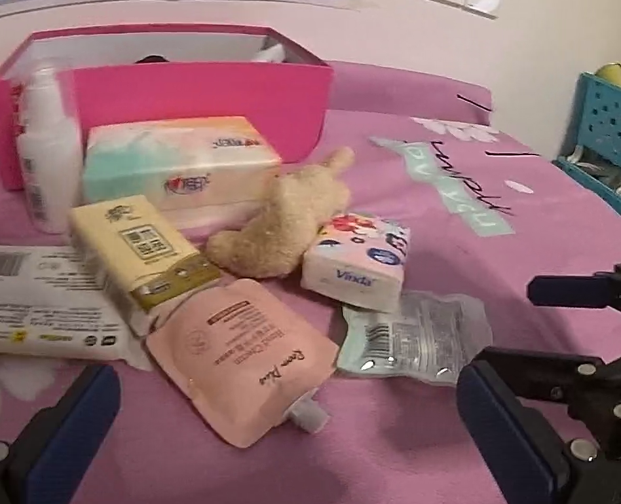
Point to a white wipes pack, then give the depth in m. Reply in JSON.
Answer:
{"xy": [28, 306], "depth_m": 0.168}

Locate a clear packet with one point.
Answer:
(408, 342)

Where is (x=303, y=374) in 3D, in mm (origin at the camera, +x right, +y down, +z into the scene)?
(-3, 56, 180)

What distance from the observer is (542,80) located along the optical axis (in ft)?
2.184

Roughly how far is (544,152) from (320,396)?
0.873m

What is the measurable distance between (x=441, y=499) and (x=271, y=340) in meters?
0.107

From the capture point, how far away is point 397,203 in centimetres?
32.6

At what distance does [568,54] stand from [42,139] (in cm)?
90.6

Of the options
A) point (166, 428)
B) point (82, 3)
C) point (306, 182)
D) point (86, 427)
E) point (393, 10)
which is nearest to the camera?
point (86, 427)

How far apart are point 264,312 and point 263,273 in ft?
0.101

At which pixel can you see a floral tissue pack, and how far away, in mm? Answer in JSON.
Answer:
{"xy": [356, 260], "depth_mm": 204}

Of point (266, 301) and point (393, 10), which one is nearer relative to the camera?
point (266, 301)

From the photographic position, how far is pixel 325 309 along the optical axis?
0.222m

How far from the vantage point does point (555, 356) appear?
124mm

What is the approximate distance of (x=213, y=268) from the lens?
203 millimetres

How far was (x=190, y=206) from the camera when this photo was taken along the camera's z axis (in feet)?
0.794

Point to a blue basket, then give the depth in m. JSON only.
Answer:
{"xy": [618, 136], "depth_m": 0.658}

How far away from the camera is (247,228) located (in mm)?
217

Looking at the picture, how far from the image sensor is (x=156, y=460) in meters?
0.139

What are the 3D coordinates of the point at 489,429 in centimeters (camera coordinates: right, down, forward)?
(4.4, 4.3, 8.5)

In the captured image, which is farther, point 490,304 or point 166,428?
point 490,304

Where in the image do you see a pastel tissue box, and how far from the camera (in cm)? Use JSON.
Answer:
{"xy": [179, 162], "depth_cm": 22.7}

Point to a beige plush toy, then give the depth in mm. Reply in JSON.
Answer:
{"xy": [283, 228], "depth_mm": 199}
